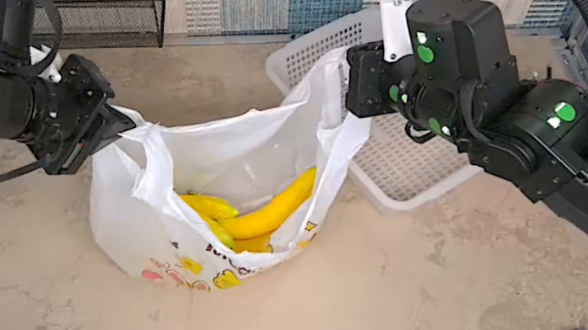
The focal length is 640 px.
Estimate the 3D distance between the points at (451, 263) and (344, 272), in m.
0.16
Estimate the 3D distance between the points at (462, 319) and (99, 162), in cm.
55.0
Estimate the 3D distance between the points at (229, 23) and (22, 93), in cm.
74.3
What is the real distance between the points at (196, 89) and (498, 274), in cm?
58.1
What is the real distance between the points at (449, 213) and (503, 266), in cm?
10.7
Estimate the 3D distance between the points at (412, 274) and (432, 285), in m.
0.03
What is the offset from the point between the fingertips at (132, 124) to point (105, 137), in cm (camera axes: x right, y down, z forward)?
-1.5, 1.1, -6.2
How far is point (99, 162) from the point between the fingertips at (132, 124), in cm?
8.2
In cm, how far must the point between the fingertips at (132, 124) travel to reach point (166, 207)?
10.4
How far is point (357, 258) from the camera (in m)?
0.95
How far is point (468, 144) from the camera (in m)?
0.48
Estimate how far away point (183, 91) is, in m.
1.18
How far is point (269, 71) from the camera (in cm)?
104.4
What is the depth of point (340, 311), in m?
0.90
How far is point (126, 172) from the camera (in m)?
0.73
